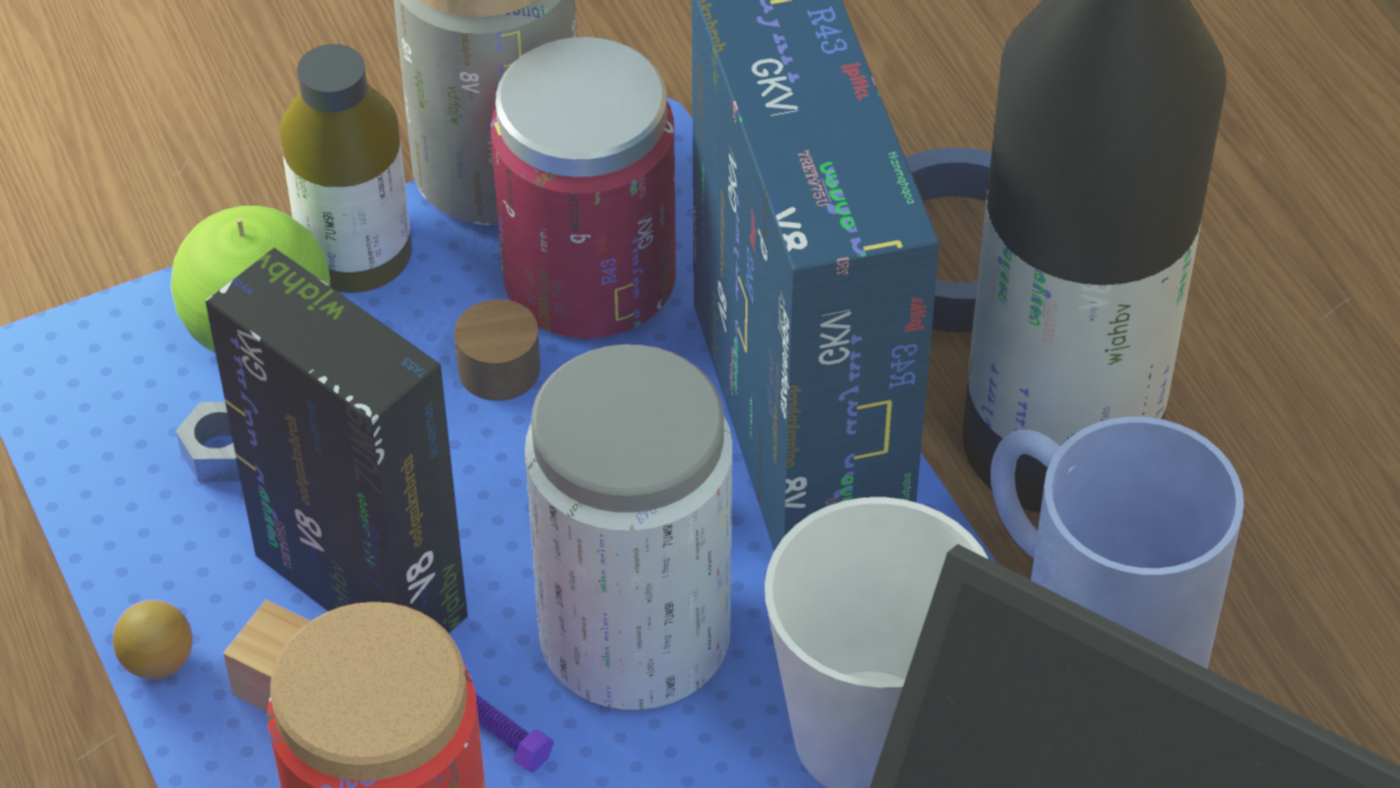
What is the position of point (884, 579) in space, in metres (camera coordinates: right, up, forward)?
(0.076, -0.076, 1.244)

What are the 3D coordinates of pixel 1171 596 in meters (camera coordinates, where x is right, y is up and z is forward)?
(0.186, -0.080, 1.200)

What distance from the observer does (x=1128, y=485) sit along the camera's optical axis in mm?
1267

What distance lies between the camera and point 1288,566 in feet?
4.34

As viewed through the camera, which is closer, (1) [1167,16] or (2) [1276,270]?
(1) [1167,16]

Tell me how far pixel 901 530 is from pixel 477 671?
198mm

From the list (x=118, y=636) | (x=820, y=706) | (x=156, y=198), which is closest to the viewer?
(x=820, y=706)

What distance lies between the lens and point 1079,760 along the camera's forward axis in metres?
1.07

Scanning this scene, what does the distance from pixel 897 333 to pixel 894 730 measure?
17.7 cm

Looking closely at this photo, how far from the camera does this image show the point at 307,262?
136.3 centimetres

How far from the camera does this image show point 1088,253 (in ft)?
3.96

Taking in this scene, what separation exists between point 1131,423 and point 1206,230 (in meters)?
0.24

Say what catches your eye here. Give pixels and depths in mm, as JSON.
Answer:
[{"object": "box", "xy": [808, 257], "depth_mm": 1163}, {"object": "ball", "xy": [152, 639], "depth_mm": 1263}]

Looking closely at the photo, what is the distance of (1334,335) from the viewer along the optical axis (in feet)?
4.61

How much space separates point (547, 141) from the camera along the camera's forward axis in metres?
1.31

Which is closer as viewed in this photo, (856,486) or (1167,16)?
(1167,16)

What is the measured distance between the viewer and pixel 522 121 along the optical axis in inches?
51.98

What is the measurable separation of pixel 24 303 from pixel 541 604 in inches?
12.89
